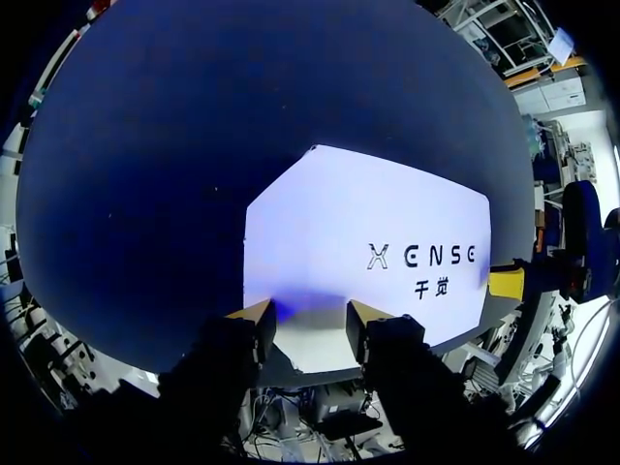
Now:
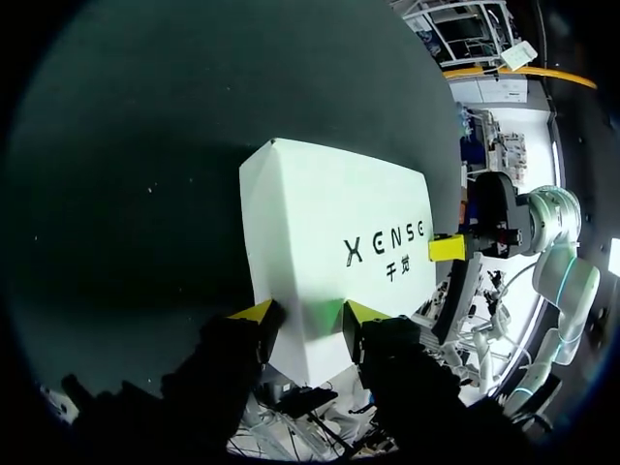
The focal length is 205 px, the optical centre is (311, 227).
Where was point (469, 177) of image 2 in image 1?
[546, 199]
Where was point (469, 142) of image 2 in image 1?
[543, 159]
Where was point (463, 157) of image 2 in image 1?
[536, 176]
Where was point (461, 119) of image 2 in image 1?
[533, 134]
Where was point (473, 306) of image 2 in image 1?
[540, 345]
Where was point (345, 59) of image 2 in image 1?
[391, 76]
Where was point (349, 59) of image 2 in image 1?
[395, 76]
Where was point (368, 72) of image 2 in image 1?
[418, 86]
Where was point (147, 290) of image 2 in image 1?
[200, 276]
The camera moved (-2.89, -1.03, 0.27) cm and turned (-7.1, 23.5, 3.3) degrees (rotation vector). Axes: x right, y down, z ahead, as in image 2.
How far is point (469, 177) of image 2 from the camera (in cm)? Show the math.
In image 1: (546, 199)
Lens distortion: too large to triangulate
Depth by eye ≈ 320.6 cm
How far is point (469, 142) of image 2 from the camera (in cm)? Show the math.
In image 1: (543, 159)
Lens distortion: too large to triangulate
Depth by eye ≈ 305.8 cm
